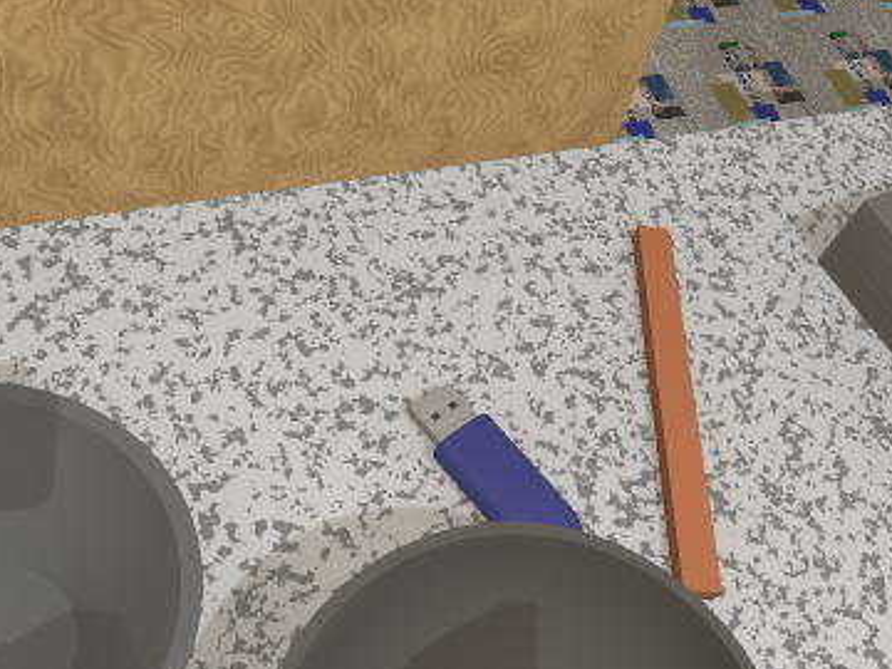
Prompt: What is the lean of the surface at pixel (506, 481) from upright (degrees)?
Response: 89 degrees

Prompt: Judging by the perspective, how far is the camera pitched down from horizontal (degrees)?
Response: 54 degrees

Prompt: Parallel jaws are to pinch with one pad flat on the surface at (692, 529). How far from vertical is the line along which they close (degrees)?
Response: 0 degrees

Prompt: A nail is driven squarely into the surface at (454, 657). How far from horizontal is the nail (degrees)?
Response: 48 degrees

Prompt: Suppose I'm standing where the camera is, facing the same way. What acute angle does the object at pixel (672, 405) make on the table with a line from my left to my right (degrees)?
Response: 90 degrees

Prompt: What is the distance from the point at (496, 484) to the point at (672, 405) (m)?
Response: 0.06 m

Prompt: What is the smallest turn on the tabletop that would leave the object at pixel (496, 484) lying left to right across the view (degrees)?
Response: 50 degrees

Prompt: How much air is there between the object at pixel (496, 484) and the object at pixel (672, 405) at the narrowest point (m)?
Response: 0.02 m

